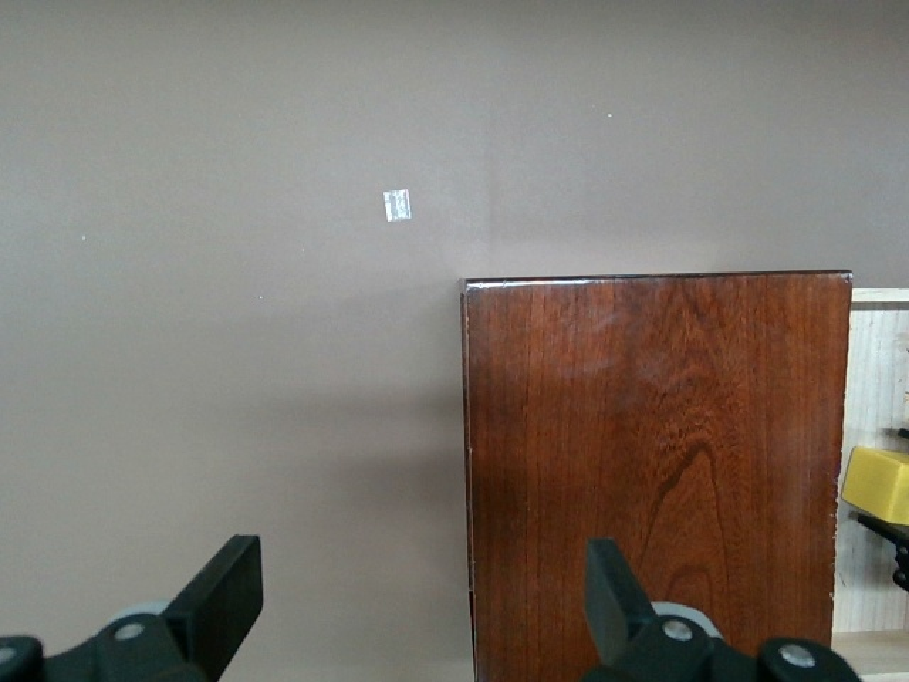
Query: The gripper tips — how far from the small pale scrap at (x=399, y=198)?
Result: roughly 17.3in
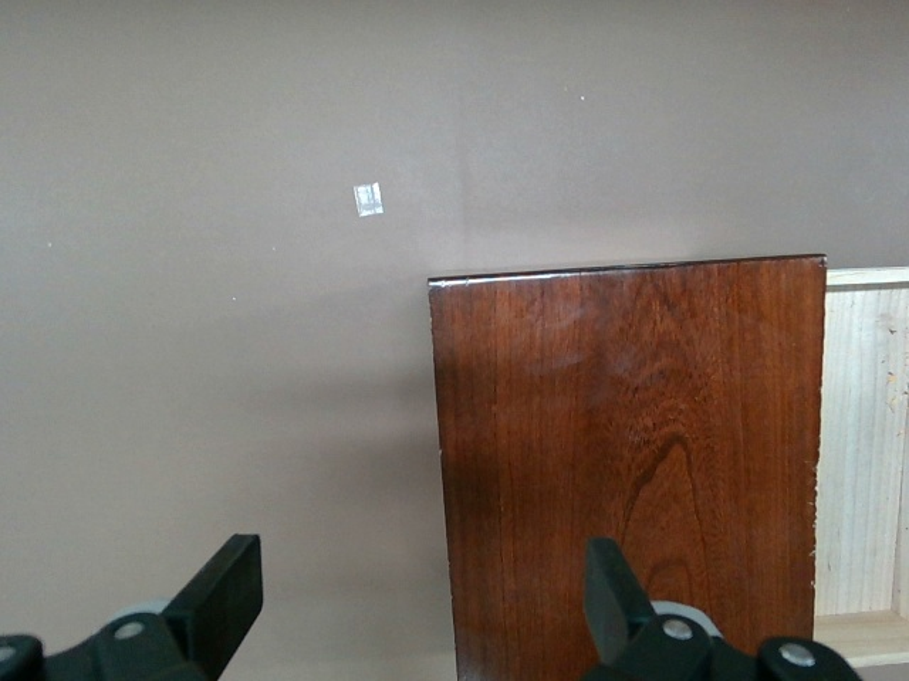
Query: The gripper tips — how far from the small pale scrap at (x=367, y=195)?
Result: roughly 17.1in
